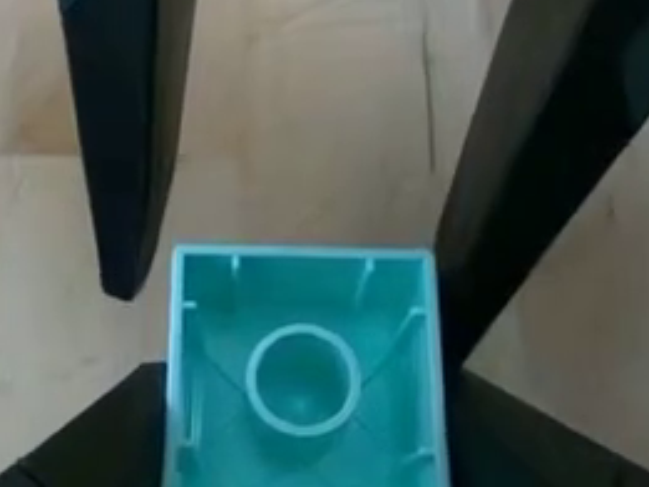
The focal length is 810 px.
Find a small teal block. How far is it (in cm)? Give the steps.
Location: (309, 386)
Edges: (167, 378), (440, 389)
Span in the image = √((440 - 167)² + (389 - 378)²) = 273 px
Actual span ≈ 3.0 cm
Depth = focal length × actual span / span in the image = 810 × 3.0 / 273 = 8.9 cm
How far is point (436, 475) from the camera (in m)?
0.085
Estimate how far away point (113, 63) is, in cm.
9.1
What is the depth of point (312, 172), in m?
0.143
